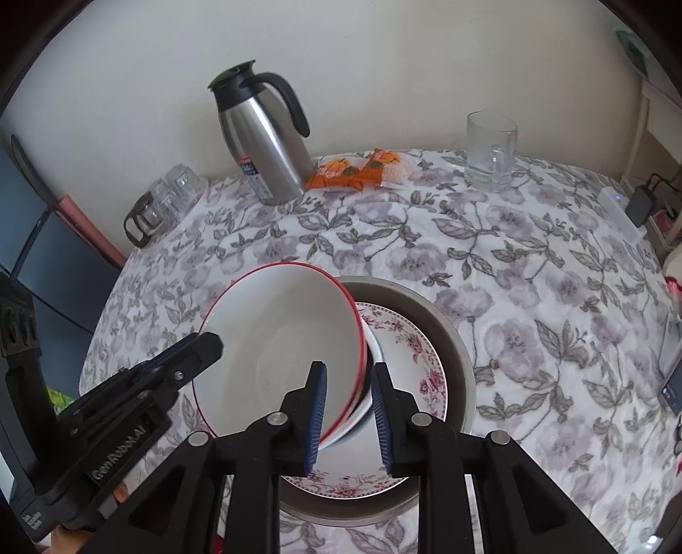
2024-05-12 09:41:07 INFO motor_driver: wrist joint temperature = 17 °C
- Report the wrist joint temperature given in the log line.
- The wrist joint temperature is 17 °C.
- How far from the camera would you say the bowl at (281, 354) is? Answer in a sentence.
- The bowl at (281, 354) lies at roughly 6.6 inches from the camera.
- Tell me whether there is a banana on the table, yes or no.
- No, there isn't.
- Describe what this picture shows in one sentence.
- A black gripper reaches toward a stack of dishes in a round metal basin on a table with a floral cloth, with a steel jug, glass mugs and orange packets further back.
